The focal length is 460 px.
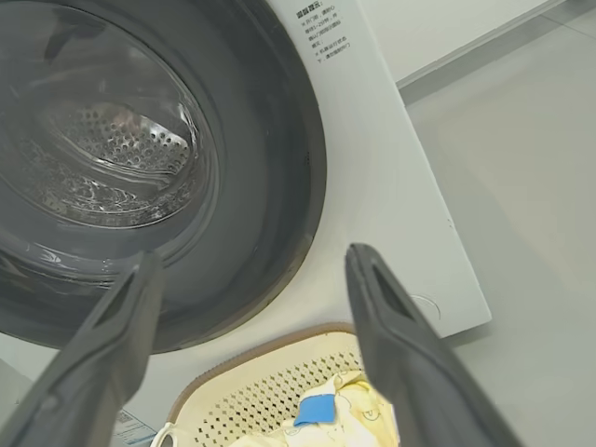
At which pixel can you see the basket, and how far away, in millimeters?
(229, 408), 603 millimeters

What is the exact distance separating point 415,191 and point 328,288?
0.494ft

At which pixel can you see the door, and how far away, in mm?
(51, 109), 426 mm

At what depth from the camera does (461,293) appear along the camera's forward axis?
1.819ft

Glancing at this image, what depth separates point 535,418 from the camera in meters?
0.514

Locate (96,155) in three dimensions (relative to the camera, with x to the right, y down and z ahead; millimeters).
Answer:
(-210, -70, 463)

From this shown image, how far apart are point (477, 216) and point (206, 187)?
479 mm

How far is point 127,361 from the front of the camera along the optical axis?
83mm

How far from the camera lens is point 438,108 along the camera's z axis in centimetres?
103.3

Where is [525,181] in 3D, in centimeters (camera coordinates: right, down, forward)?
(35.8, -6.8, 76.1)

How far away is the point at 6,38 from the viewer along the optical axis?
14.11 inches

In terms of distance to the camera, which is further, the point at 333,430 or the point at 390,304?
the point at 333,430

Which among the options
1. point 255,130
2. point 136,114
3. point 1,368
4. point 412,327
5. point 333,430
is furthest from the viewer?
point 1,368

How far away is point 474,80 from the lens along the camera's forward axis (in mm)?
1039

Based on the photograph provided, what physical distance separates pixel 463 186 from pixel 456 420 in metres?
0.797

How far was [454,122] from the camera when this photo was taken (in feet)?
3.166

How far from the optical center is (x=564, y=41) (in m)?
0.977

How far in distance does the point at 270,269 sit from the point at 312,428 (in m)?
0.227
